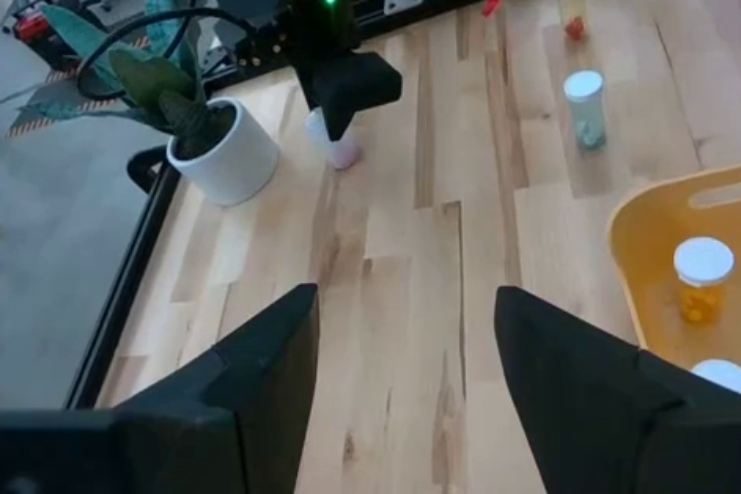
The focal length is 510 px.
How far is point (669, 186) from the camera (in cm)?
27.8
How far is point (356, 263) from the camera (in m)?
0.442
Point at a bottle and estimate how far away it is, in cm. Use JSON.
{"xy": [584, 84], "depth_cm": 36.5}
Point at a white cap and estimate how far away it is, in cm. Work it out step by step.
Position in the image: (702, 257)
Opposite edges: (704, 236), (704, 285)
Apparent size = 285 - 236 = 49 px
True size ~ 2.6 cm
Distance = focal length * true size / apparent size = 510 * 2.6 / 49 = 27.1 cm
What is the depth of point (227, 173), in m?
0.527
